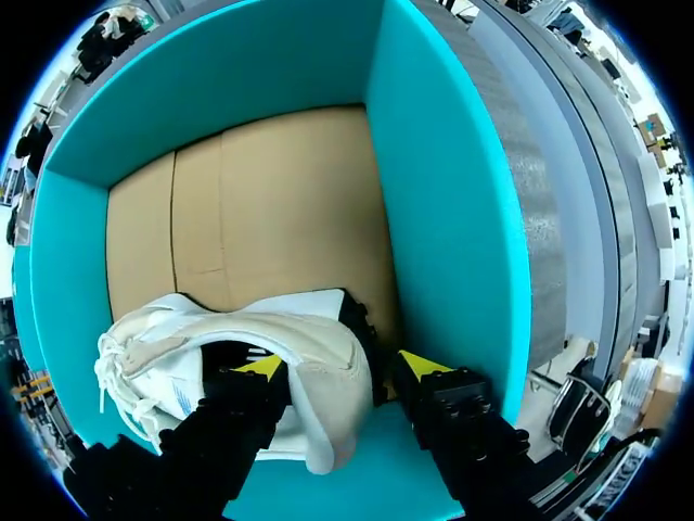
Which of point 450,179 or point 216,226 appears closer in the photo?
point 450,179

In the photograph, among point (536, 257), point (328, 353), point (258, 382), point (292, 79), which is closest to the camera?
point (258, 382)

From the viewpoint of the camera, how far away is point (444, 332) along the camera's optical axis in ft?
0.351

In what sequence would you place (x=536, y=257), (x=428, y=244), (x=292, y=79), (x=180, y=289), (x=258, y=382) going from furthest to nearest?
1. (x=536, y=257)
2. (x=180, y=289)
3. (x=292, y=79)
4. (x=428, y=244)
5. (x=258, y=382)

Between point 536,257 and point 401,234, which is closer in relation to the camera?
point 401,234

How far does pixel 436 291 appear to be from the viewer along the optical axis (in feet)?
0.368

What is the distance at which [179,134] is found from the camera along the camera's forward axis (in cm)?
15.7

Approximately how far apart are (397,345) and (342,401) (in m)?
0.114

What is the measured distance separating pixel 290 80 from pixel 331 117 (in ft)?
0.187

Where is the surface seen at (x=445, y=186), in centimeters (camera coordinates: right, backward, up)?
(4.2, -8.7, 3.4)

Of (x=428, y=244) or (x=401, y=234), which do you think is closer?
(x=428, y=244)

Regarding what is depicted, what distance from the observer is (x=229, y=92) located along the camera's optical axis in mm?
131

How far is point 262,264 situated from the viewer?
180 millimetres

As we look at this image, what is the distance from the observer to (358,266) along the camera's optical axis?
0.182m

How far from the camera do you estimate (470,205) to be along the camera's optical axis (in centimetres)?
7.2

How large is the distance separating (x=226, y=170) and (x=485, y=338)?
0.749 ft

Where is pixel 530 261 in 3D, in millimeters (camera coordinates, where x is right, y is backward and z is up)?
(213, -200, 6)

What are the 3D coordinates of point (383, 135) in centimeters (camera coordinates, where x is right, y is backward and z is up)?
(2.9, -15.3, 10.0)

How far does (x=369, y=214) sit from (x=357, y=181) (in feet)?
0.099

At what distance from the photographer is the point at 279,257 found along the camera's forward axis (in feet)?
0.592

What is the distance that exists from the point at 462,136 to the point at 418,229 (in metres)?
0.068

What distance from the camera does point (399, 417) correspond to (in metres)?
0.151

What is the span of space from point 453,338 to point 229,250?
0.587 ft
